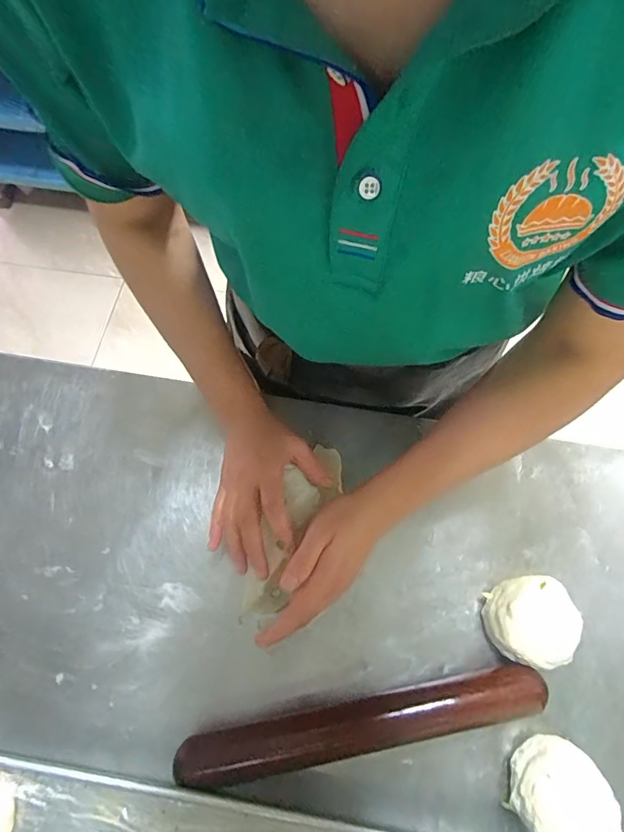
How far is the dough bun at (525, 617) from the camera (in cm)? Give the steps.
Opposite edges: (482, 623), (583, 623)
Physical size ≈ 9.4 cm
Apparent size = 583 - 482 = 101 px
Focal length ≈ 440 px
Depth = focal length × physical size / apparent size = 440 × 9.4 / 101 = 41.0 cm
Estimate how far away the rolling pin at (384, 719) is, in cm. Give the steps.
Opposite edges: (172, 766), (544, 679)
Physical size ≈ 33.6 cm
Apparent size = √((544 - 172)² + (766 - 679)²) = 382 px
Depth = focal length × physical size / apparent size = 440 × 33.6 / 382 = 38.7 cm
